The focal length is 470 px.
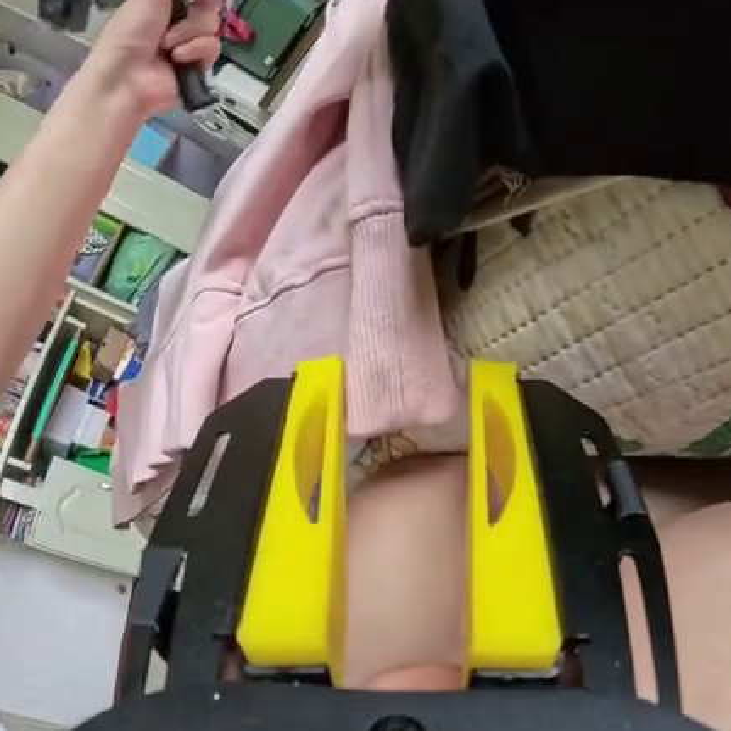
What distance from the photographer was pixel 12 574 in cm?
238.1

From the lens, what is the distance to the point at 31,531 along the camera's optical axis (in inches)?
82.50

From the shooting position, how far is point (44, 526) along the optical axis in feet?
6.913

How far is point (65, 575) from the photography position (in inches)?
102.08

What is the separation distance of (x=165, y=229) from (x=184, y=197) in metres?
0.318

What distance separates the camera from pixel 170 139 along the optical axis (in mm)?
3251

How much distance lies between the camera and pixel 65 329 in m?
2.554

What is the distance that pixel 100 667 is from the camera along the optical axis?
2545 mm

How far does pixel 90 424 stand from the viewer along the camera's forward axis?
267.9cm

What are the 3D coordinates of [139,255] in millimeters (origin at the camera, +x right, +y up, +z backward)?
(-1457, 709, -2855)

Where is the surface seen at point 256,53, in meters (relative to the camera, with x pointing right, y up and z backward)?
(-0.630, 1.743, -2.329)

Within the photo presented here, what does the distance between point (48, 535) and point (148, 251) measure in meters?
1.801

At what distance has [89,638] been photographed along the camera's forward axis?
100.78 inches

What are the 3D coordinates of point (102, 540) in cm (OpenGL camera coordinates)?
(-140.9, -91.1, -222.9)
